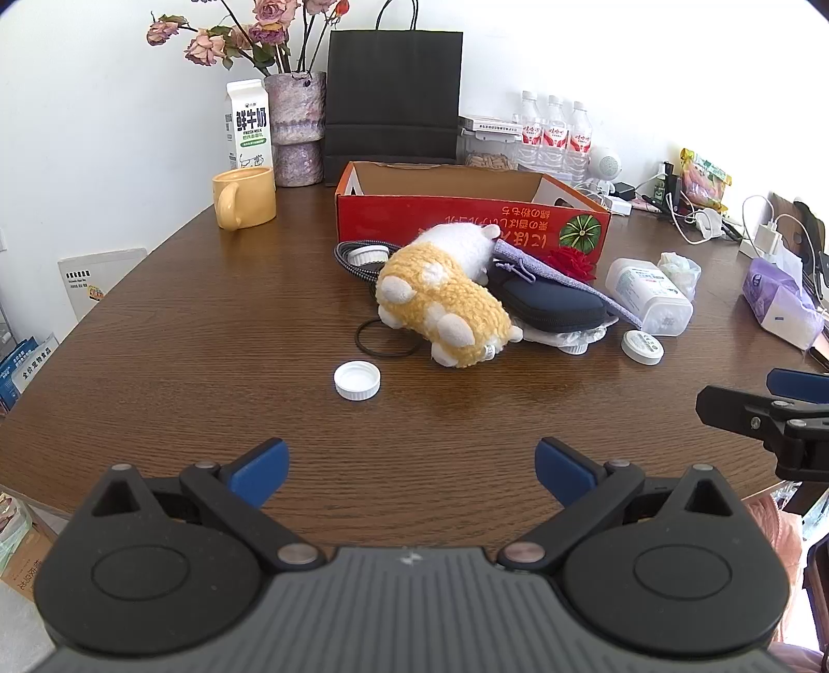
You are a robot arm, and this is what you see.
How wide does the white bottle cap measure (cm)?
3.1 cm.
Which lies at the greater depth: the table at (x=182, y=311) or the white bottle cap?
The table.
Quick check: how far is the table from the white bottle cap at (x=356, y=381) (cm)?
20.9 cm.
